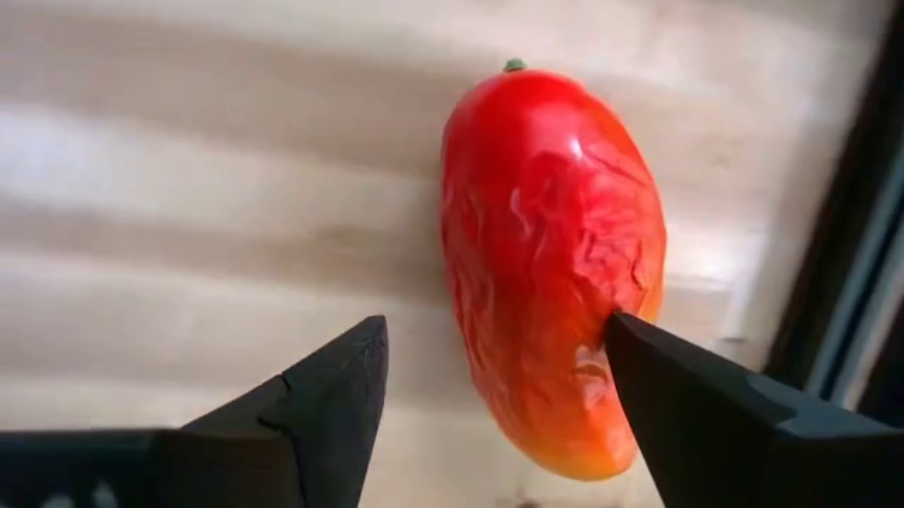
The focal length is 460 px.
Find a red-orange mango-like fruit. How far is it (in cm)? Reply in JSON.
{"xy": [555, 261], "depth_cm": 10.2}
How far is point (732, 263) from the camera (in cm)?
18.2
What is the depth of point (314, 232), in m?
0.15
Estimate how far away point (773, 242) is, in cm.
18.2
